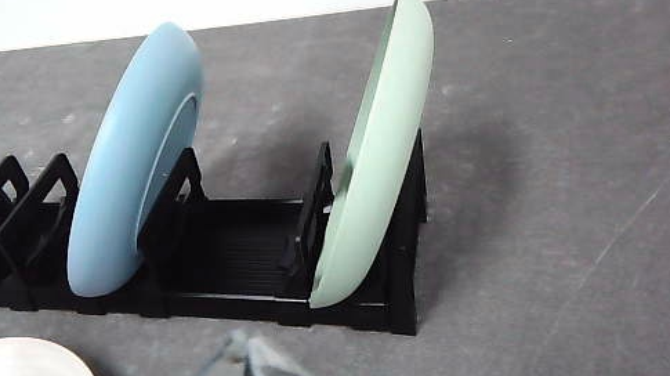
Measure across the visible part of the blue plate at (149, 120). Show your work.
Physical size ≈ 18.3 cm
Edge pixels: (79, 295), (187, 34)
Size in the image = √((187 − 79)² + (295 − 34)²) = 282 px
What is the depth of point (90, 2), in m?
0.858
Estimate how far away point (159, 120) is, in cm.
36.6
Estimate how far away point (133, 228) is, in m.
0.393
